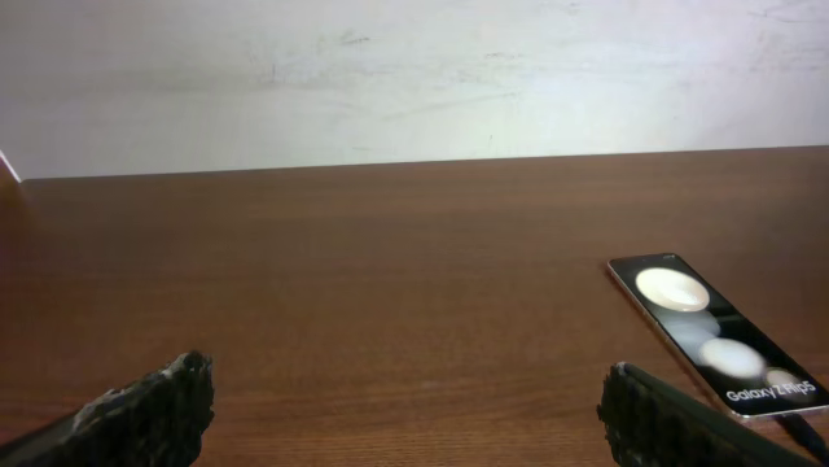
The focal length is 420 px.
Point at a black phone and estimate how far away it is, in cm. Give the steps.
Location: (755, 378)
Edge pixels: (622, 259), (790, 410)
Size in the image = √((790 - 622)² + (410 - 259)²) = 226 px
Actual size ≈ 16.7 cm
Depth = focal length · actual size / size in the image = 420 · 16.7 / 226 = 31.0 cm
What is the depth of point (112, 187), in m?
0.59
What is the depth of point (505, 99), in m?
0.58
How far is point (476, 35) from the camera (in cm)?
53.5
